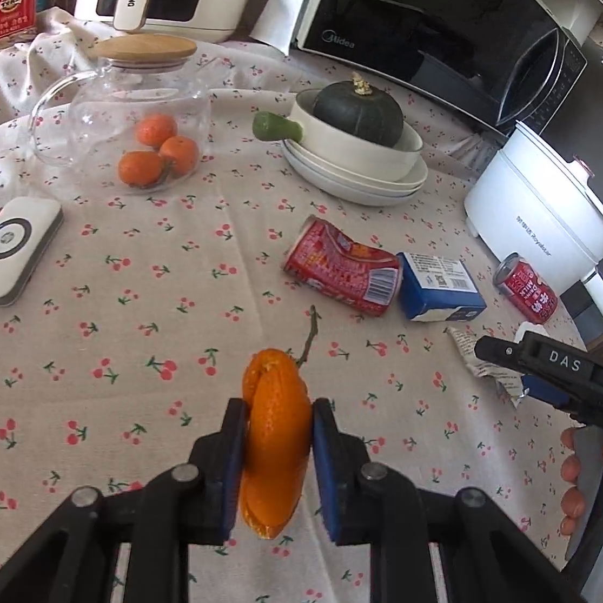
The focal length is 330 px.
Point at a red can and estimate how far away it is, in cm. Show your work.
Pixel: (359, 275)
Endpoints: (294, 242), (394, 292)
Size in pixels = sqrt((394 - 294)^2 + (292 - 242)^2) = 112 px
Real size: about 7.9 cm
Depth = focal length * real size / size in pixels = 330 * 7.9 / 112 = 23.3 cm
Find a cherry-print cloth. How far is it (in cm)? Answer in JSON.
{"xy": [122, 353], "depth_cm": 18.4}
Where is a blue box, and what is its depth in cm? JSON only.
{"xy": [437, 290], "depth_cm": 25.6}
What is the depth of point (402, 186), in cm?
29.5
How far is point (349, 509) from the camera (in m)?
0.068
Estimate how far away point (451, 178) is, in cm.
45.2
